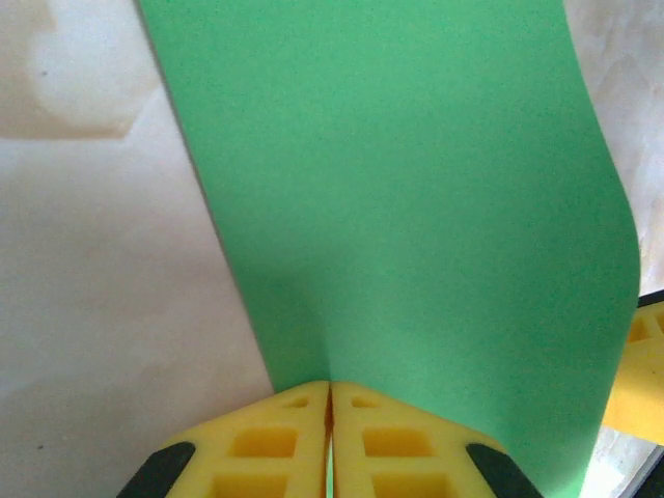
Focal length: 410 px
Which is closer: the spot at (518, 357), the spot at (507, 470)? spot at (507, 470)
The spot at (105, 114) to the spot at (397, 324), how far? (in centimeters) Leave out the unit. 7.5
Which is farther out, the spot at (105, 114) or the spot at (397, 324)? spot at (397, 324)
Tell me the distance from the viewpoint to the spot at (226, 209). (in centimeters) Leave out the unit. 7.1
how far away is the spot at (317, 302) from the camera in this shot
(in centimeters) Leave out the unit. 8.6
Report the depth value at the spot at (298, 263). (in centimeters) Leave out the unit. 8.2
